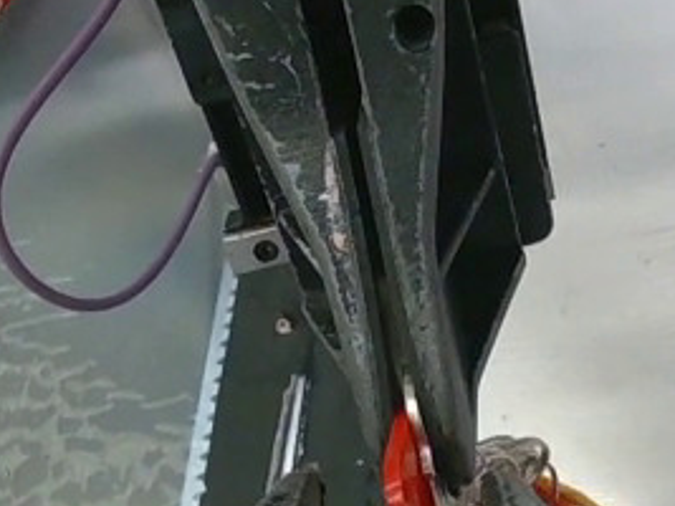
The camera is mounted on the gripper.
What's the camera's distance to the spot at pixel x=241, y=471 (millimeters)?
496 mm
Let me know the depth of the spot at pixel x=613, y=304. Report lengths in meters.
0.45 m
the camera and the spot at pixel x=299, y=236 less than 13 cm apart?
no
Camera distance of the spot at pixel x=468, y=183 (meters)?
0.20 m
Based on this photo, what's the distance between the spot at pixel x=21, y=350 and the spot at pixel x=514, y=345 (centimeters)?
33 cm
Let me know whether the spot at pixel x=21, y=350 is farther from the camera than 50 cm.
yes
